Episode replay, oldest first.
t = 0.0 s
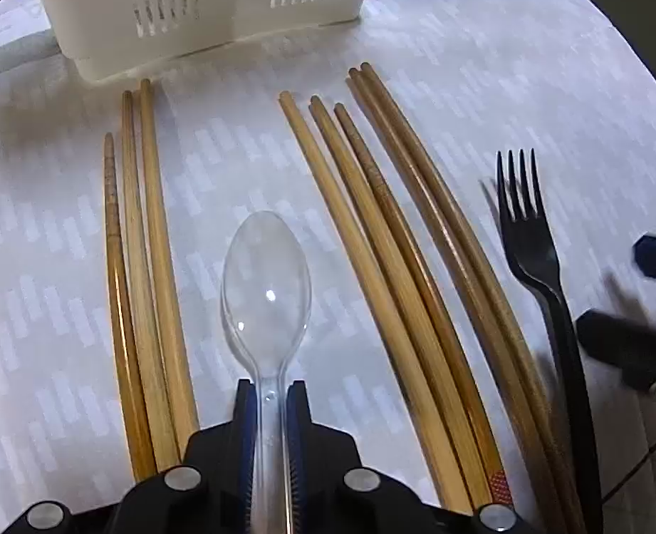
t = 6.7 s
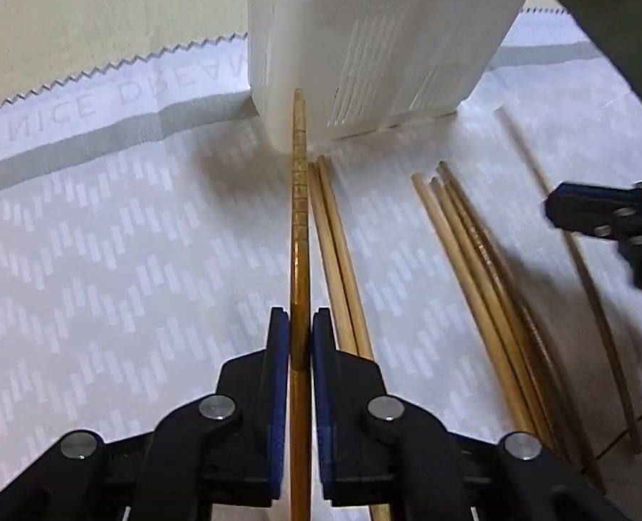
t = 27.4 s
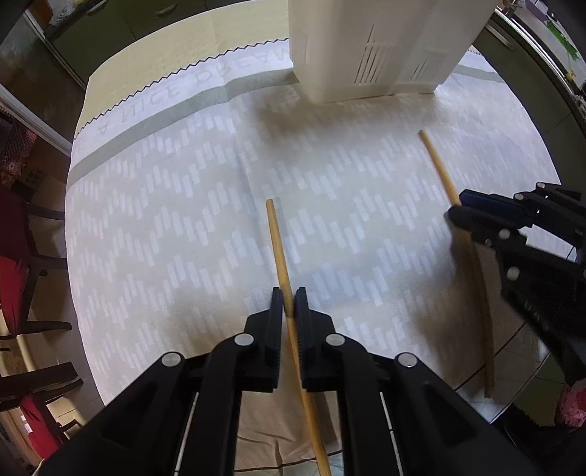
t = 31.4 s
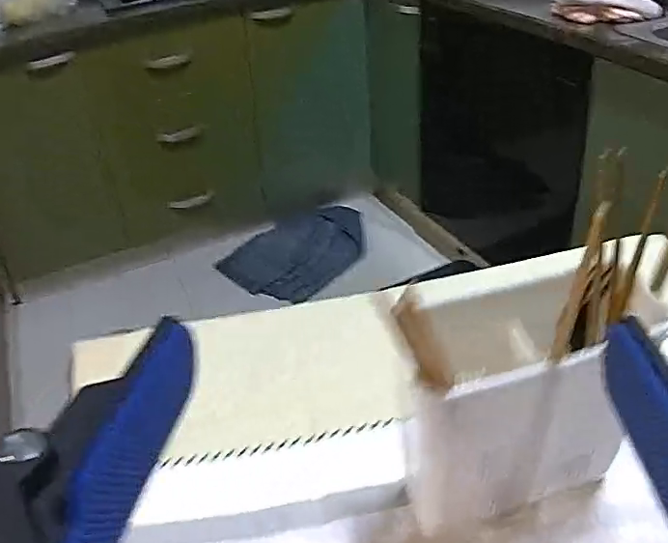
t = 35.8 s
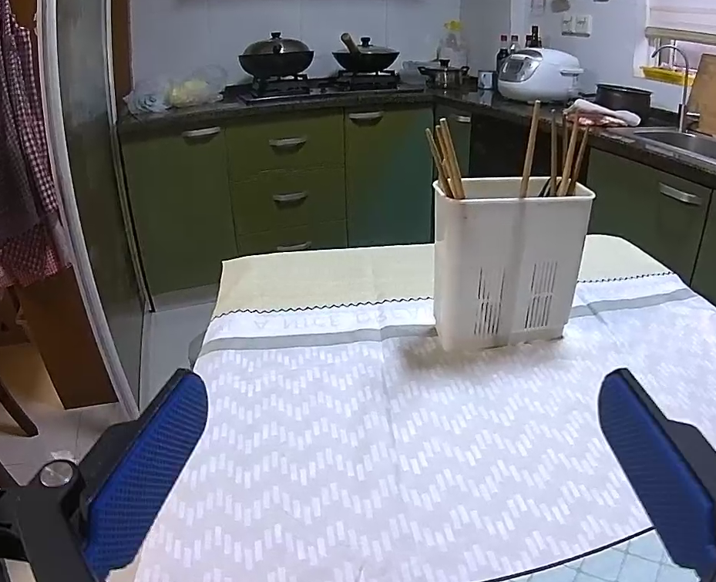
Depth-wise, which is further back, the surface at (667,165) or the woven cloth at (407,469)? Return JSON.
{"answer": "surface at (667,165)"}
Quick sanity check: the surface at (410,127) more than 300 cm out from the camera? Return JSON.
{"answer": false}
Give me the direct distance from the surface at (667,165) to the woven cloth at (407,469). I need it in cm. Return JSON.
{"answer_cm": 99.3}
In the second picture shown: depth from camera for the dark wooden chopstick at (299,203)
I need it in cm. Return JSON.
{"answer_cm": 15.8}
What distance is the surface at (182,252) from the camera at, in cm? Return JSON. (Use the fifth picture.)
{"answer_cm": 184.3}
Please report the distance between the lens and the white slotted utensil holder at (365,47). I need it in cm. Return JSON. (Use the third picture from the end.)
{"answer_cm": 9.9}
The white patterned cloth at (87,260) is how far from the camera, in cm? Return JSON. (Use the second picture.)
{"answer_cm": 20.6}
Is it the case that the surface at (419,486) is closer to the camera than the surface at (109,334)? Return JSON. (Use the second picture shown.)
{"answer": true}
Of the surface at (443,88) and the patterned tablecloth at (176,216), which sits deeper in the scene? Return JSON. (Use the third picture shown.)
{"answer": "surface at (443,88)"}
